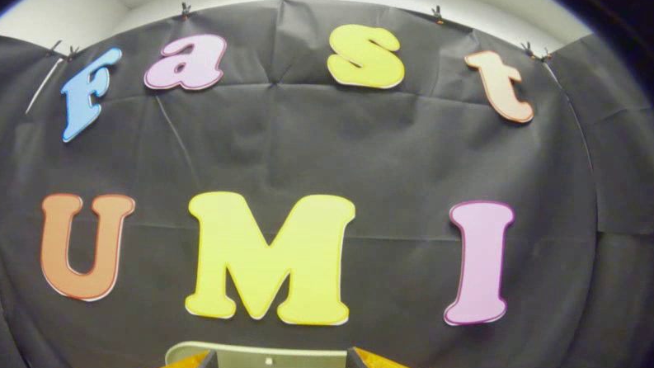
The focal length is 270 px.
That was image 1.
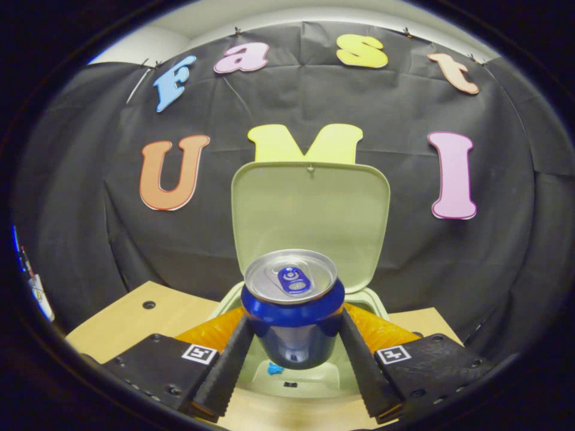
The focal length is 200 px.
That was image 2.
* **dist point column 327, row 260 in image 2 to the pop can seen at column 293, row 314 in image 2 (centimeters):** 5
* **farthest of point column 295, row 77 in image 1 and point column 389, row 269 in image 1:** point column 295, row 77 in image 1
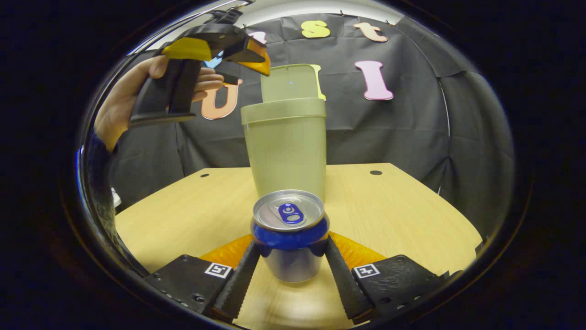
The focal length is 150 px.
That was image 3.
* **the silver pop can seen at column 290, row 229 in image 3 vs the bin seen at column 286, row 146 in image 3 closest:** silver pop can
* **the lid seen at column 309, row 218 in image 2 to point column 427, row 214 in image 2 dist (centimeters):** 43
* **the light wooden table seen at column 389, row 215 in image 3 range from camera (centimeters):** 28
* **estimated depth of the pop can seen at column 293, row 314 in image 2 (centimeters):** 9
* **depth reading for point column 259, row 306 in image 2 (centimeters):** 10
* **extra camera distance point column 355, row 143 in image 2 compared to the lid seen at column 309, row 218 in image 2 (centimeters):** 27
